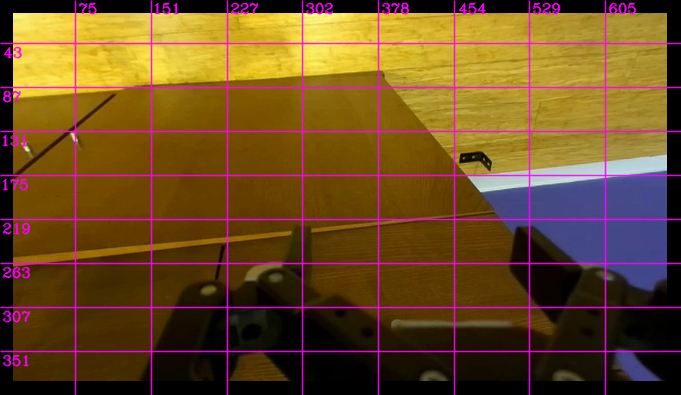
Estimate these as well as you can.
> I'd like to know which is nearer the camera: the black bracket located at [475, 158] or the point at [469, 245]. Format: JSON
{"answer": "point at [469, 245]"}
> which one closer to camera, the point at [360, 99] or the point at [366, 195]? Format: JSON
{"answer": "point at [366, 195]"}
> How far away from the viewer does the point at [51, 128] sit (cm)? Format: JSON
{"answer_cm": 80.5}
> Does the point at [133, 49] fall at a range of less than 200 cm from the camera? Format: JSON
{"answer": true}
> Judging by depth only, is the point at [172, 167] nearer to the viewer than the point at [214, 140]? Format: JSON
{"answer": true}
